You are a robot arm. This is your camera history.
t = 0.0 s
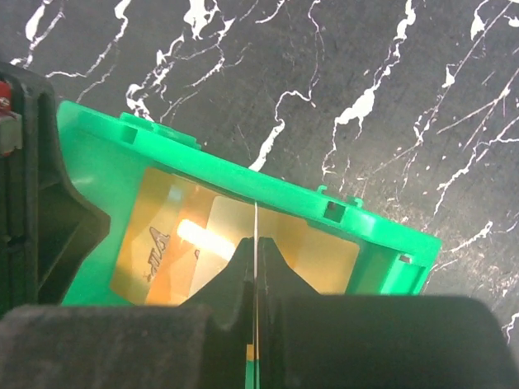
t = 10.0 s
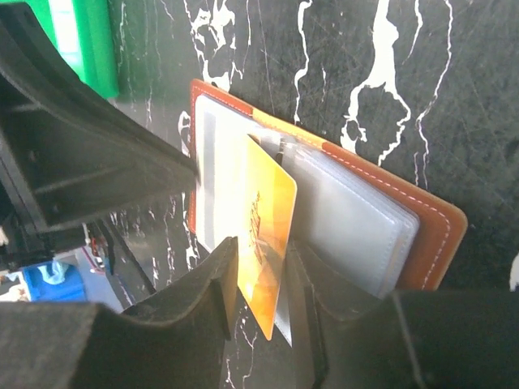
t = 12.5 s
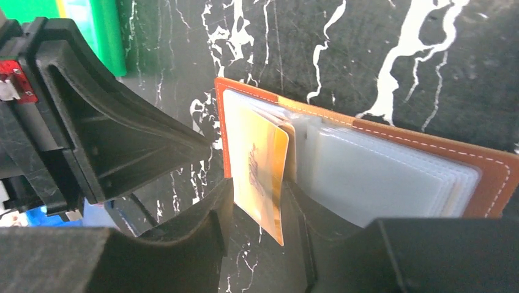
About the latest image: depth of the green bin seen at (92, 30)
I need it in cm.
Its depth is about 24.1 cm.

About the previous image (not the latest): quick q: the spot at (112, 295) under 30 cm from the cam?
No.

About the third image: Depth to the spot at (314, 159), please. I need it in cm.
13.2 cm.

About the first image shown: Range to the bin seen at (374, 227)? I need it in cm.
Somewhere near 13.1 cm.

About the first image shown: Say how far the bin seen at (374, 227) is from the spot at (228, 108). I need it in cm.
roughly 13.7 cm

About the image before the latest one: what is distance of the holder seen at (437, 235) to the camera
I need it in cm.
Looks like 10.6 cm.

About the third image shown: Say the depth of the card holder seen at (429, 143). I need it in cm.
Somewhere near 11.1 cm.

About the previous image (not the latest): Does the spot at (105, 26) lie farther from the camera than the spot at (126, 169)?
Yes.

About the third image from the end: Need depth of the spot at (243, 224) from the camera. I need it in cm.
20.6 cm.

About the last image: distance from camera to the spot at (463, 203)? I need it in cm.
Around 10.1 cm.

